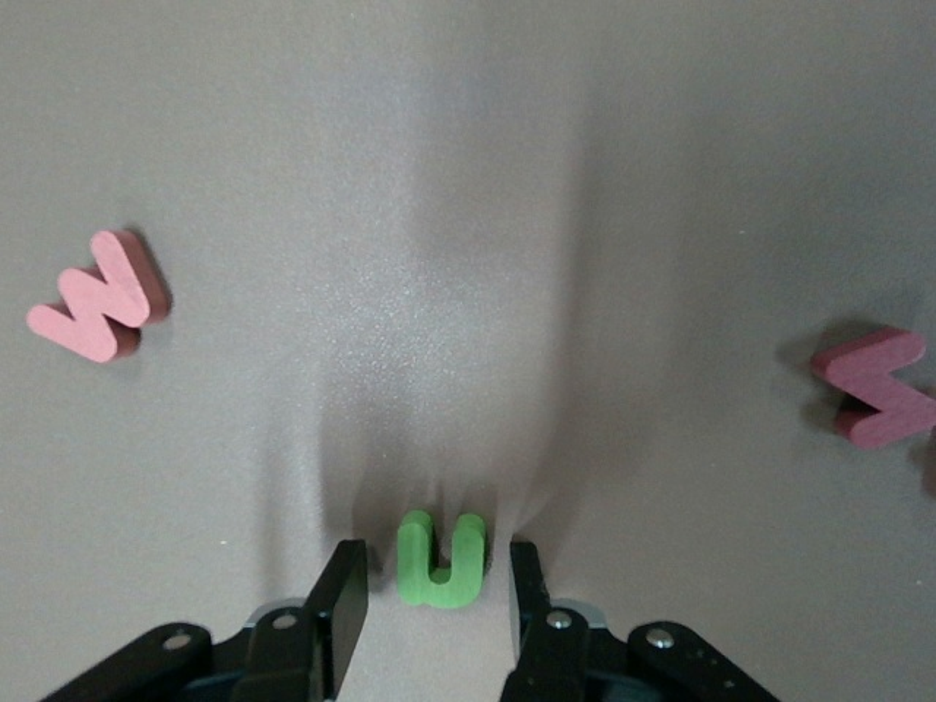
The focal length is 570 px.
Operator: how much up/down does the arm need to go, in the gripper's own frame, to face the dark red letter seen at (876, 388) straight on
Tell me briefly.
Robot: 5.8cm up relative to the gripper axis.
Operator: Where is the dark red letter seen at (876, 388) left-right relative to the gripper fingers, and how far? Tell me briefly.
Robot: 10.5cm right, more or less.
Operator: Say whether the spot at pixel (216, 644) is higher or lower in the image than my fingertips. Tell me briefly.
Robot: In the image, the spot at pixel (216, 644) appears lower than the fingertips.
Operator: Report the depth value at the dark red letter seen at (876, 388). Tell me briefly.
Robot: About 13.1cm.
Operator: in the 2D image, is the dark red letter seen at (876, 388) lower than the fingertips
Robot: No.
